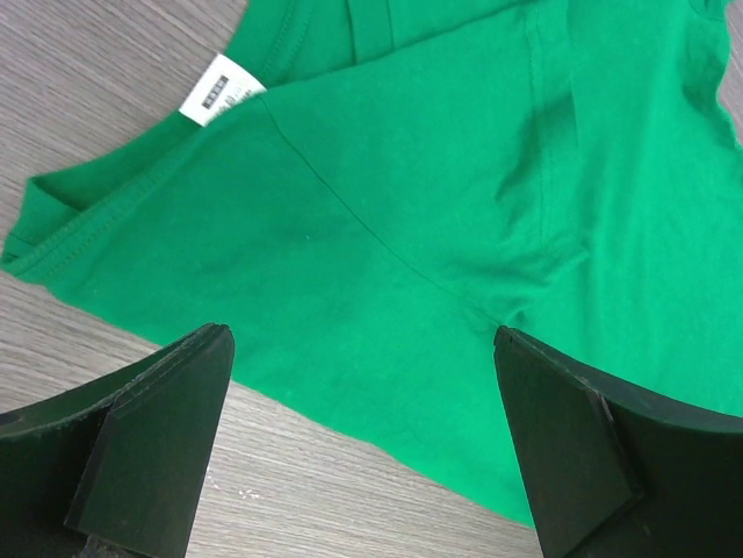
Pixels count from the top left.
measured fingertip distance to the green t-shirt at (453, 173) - 0.13 m
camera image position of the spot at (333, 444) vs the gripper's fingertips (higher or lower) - lower
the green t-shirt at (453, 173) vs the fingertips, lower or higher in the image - higher
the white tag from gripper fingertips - 0.13 m
